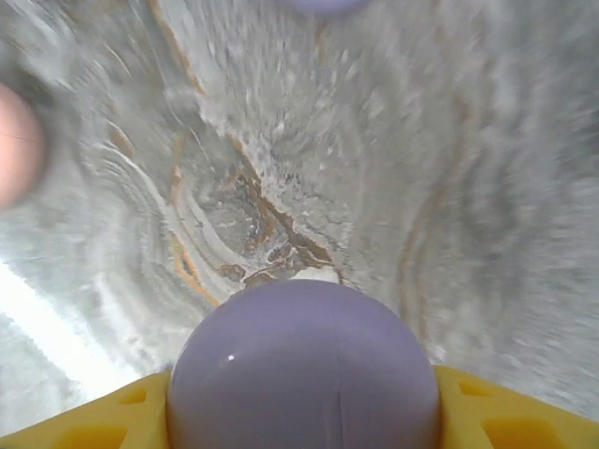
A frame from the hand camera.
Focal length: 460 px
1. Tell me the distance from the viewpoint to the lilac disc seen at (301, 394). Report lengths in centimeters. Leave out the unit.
7.0
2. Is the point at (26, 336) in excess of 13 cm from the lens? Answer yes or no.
Yes
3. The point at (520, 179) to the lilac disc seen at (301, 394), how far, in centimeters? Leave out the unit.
15.1
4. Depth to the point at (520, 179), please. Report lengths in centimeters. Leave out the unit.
18.4
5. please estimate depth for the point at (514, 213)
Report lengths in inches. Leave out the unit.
7.3
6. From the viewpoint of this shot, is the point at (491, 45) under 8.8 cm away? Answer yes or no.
No
